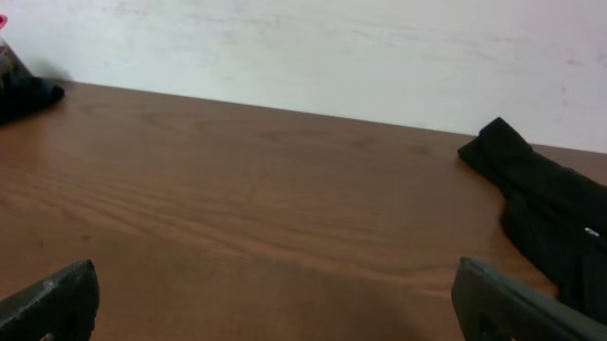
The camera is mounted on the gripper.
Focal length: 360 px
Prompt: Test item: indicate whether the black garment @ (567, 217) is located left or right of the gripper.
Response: right

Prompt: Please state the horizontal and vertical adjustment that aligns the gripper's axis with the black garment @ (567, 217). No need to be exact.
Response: right 32 centimeters and down 15 centimeters

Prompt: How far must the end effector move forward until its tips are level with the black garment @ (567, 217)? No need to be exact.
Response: about 26 centimeters

